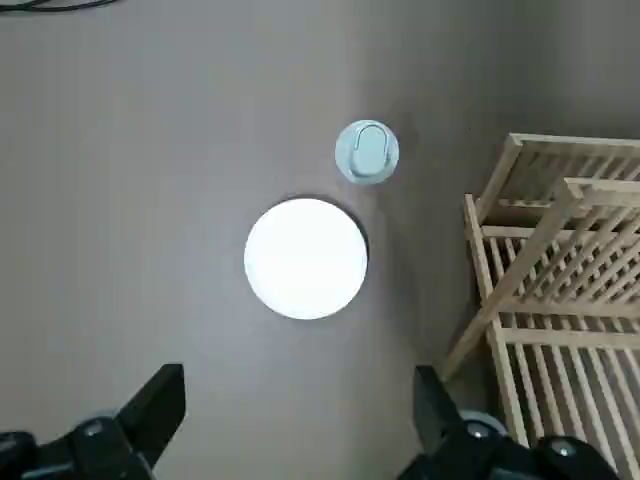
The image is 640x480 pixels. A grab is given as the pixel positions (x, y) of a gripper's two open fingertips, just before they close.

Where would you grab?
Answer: [[339, 119], [388, 189]]

